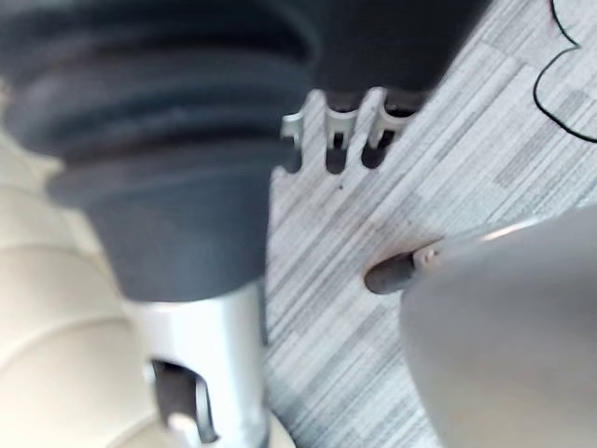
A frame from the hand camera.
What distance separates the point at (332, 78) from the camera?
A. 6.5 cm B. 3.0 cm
A
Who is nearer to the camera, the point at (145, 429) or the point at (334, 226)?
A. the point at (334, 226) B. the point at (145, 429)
B
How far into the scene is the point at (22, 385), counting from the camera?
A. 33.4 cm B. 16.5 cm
A
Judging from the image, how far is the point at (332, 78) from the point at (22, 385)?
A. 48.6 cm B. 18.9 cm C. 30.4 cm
A
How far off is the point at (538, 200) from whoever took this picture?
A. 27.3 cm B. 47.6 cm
B
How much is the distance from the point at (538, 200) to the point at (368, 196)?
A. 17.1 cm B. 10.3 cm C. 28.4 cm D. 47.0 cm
C
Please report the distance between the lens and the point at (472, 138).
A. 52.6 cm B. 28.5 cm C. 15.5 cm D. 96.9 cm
A
